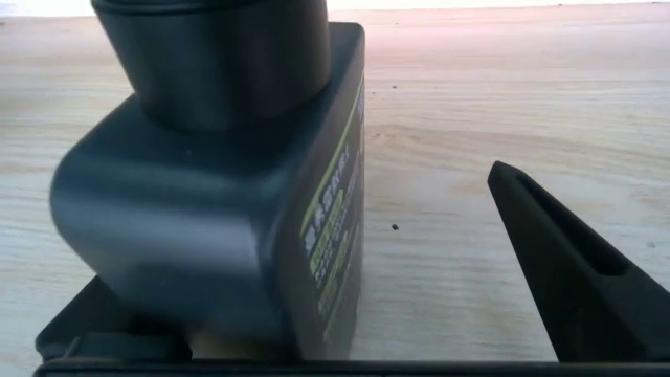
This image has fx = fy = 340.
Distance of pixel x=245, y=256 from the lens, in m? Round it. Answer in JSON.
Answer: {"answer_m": 0.04}
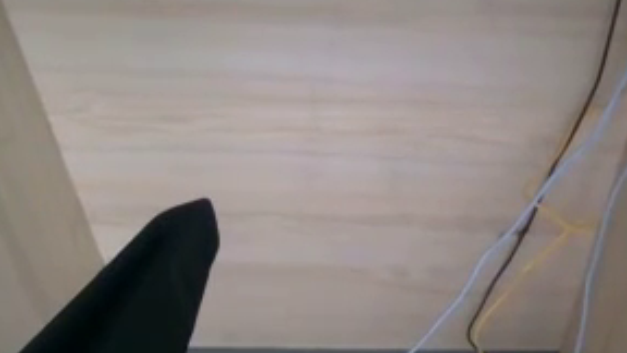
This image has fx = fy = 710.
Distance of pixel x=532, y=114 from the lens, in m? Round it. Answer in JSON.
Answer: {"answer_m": 0.88}
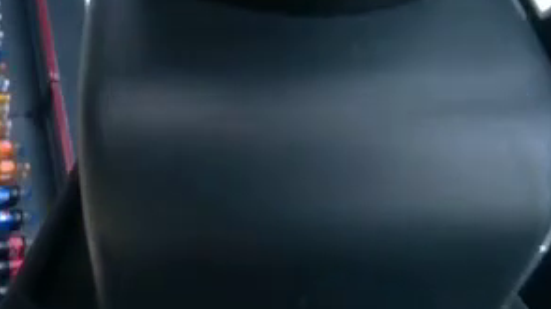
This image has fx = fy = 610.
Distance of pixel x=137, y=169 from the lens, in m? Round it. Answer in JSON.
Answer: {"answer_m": 0.05}
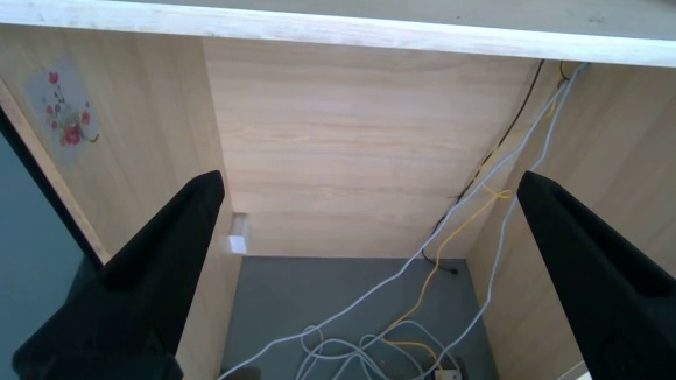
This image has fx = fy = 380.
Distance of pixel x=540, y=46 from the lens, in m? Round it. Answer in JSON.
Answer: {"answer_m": 0.24}
